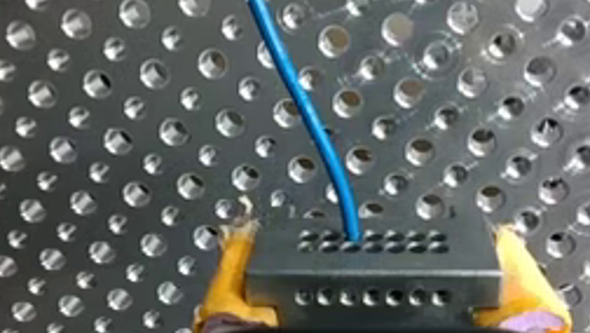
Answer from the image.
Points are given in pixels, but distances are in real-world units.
Measure the straight-line distance from pixel [148, 235] to pixel [474, 195]. -> 12 centimetres
What's the z-distance of pixel [460, 45] from the camera? -> Estimated at 21 centimetres.
Find the depth of pixel [462, 31]. -> Its depth is about 21 centimetres.
Estimate how far from the lens pixel [474, 195] is. -> 23 centimetres or so.
Quick sanity check: pixel [31, 144] more than 10 centimetres out from the camera? True or false? -> True
